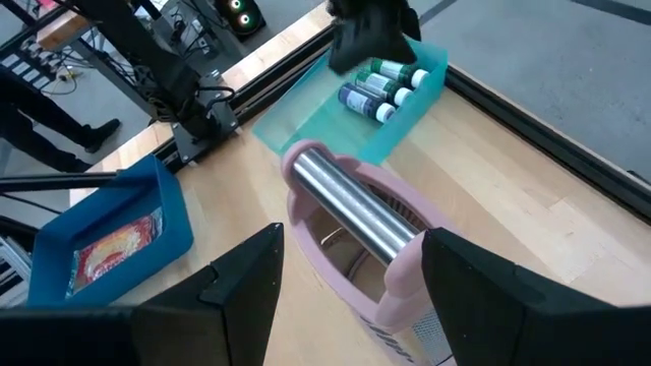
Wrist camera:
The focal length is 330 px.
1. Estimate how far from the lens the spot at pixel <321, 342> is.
37.7 centimetres
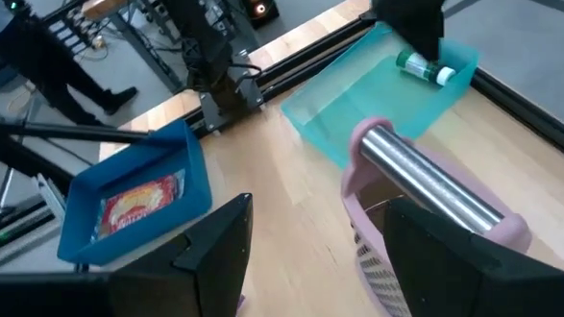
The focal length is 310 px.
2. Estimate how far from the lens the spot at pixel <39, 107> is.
284.7 centimetres
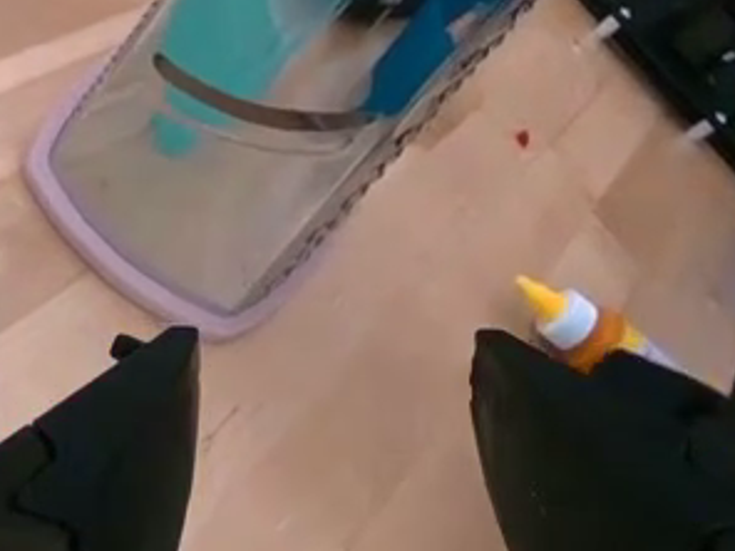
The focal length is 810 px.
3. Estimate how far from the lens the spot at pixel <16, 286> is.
27.0 centimetres
